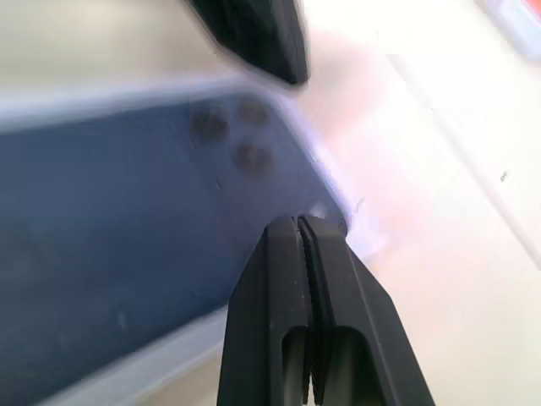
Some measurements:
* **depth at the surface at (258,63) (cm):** 11.5
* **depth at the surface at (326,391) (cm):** 6.4
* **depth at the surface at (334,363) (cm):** 6.1
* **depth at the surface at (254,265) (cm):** 7.1
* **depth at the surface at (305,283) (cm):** 6.7
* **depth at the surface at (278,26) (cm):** 10.2
